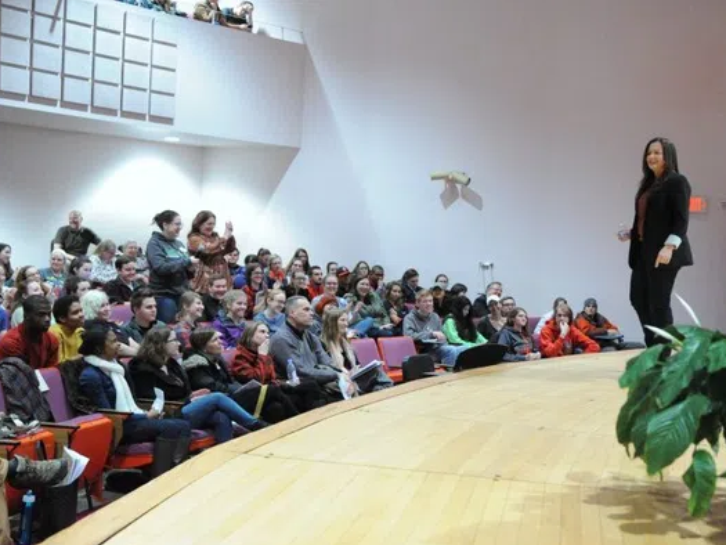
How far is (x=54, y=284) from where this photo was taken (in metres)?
8.46

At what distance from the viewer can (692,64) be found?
10.8 meters

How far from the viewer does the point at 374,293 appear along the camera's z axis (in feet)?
30.9

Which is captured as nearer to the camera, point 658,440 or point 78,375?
point 658,440

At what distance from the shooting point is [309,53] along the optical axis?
41.0 ft

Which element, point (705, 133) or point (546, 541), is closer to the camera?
point (546, 541)

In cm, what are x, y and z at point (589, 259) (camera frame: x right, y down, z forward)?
(252, -15, 1111)

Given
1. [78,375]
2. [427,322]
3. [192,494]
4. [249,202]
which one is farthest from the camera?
[249,202]

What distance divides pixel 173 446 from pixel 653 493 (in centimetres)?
247

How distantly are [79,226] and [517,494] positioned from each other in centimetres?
933

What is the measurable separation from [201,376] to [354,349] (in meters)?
1.65

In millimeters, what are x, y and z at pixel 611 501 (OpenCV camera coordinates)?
(676, 622, 2706)

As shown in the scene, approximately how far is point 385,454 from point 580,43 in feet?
28.9

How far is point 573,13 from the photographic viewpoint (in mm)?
11106

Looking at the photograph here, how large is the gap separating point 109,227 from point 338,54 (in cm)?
350

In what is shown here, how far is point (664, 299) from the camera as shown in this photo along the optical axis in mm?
4945

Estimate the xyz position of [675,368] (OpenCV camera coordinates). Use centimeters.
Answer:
(73, 23, 234)

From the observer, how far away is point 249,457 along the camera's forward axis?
3.09 metres

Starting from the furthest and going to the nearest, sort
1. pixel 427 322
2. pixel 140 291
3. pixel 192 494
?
pixel 427 322
pixel 140 291
pixel 192 494

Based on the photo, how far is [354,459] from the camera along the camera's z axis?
3093mm

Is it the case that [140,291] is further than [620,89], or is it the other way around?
[620,89]

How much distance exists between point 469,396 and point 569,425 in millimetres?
744

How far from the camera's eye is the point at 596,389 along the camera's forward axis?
4.77 meters
